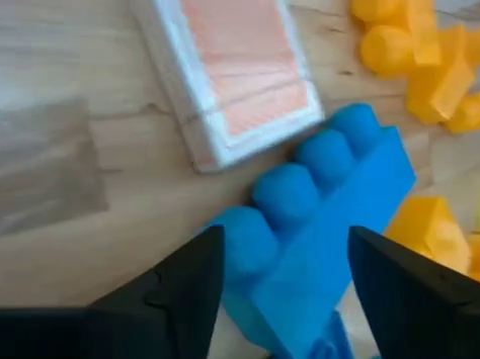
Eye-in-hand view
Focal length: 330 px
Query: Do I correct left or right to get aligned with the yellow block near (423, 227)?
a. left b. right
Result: b
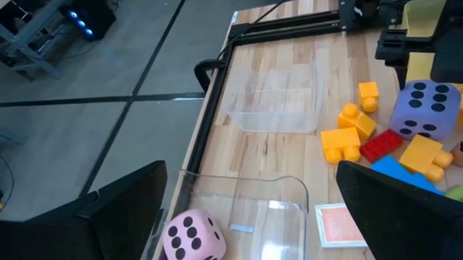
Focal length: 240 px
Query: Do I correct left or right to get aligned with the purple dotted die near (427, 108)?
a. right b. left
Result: a
